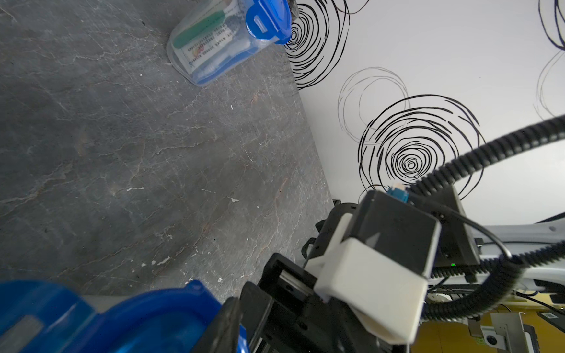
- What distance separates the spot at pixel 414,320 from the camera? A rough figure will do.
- The spot at pixel 414,320 has a depth from the camera of 7 centimetres.
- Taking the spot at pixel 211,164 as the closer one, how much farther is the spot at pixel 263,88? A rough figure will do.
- Seen from the camera, the spot at pixel 263,88 lies further off than the spot at pixel 211,164 by about 17 centimetres.
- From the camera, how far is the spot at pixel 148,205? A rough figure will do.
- In camera coordinates, the spot at pixel 148,205 has a depth of 22 centimetres.
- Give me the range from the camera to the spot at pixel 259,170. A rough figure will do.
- Measured from the camera, the spot at pixel 259,170 is 40 centimetres away.
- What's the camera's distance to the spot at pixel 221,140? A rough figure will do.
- Judging by eye, the spot at pixel 221,140 is 33 centimetres from the camera.
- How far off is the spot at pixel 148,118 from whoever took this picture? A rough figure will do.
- The scene depth at the spot at pixel 148,118 is 24 centimetres.
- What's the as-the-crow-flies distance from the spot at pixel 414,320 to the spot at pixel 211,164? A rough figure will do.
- The estimated distance from the spot at pixel 211,164 to the spot at pixel 414,320 is 28 centimetres.
